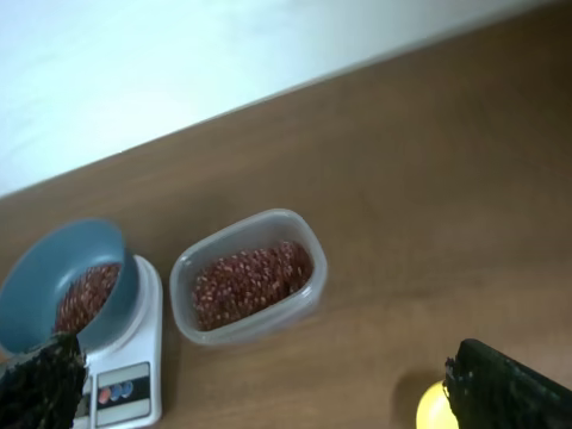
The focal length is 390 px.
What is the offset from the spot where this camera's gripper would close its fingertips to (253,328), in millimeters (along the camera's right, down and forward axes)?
(-27, 71, 265)

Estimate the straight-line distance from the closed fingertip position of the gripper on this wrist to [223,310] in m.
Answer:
0.320

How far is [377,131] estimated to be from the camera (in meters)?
0.552

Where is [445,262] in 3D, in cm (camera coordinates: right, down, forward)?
(16.7, 5.1, 41.4)

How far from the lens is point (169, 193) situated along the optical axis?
1.975 ft

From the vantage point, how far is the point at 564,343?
342 mm

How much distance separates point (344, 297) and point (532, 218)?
21.3 centimetres

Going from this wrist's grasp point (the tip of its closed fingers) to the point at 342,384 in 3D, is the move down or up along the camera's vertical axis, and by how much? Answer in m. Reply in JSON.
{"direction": "down", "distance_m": 0.129}

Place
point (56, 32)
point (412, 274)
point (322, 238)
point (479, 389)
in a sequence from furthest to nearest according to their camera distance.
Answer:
point (56, 32)
point (322, 238)
point (412, 274)
point (479, 389)

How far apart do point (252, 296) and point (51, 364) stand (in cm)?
34.0

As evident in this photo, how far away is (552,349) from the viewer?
1.123 ft

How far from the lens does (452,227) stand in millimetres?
435

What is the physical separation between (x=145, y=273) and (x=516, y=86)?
54.5cm

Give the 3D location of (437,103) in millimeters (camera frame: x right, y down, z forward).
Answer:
(213, -157, 550)

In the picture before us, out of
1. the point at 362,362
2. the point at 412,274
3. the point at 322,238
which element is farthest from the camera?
the point at 322,238

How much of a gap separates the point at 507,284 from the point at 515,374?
0.356 metres

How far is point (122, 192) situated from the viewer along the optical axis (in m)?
0.639

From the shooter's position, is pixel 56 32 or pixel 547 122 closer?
pixel 547 122

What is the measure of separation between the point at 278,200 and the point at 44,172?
490 mm

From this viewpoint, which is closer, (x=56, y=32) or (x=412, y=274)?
(x=412, y=274)

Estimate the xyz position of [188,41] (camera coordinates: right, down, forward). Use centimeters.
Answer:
(-14.8, -26.3, 57.9)

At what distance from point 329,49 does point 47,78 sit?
0.449m

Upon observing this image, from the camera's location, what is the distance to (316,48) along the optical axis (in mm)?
625

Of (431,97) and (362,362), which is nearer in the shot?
(362,362)

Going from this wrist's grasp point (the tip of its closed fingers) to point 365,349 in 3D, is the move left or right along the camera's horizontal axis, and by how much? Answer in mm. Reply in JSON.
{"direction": "right", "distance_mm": 82}

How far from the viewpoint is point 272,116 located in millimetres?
640

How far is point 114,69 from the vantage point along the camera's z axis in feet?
1.942
